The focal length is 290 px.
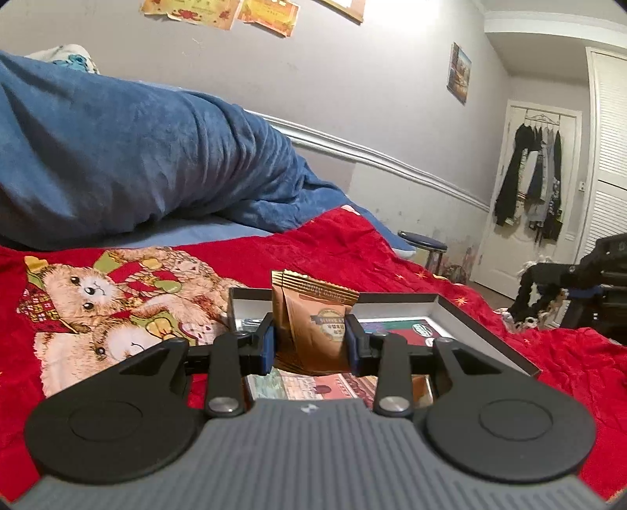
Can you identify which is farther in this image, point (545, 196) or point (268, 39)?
point (545, 196)

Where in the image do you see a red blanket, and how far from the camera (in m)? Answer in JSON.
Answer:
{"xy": [314, 251], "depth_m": 0.651}

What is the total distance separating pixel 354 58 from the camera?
1.292 meters

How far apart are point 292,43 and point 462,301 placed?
1.242 m

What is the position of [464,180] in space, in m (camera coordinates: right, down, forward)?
(1.369, -0.616, 2.296)

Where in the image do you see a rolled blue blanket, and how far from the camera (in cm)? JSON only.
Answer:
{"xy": [136, 157], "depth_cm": 40.2}

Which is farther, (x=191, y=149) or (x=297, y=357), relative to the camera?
(x=191, y=149)

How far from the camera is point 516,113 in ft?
8.035

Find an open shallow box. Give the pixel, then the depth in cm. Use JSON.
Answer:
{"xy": [482, 332], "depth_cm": 35.9}

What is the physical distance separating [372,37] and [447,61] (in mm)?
847

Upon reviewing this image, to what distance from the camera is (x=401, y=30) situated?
138.4 centimetres

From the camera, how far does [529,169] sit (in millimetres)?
2341

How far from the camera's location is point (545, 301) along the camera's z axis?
17.3cm

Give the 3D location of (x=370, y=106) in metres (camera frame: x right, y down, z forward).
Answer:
(0.335, -0.790, 1.456)

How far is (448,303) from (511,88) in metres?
3.557

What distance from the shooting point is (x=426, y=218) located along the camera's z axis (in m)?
2.079

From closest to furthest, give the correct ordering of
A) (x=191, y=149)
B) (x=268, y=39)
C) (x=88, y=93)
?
1. (x=88, y=93)
2. (x=191, y=149)
3. (x=268, y=39)

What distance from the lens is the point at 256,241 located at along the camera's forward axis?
0.609 m

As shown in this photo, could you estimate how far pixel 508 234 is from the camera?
2.666m

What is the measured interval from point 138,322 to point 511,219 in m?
3.278
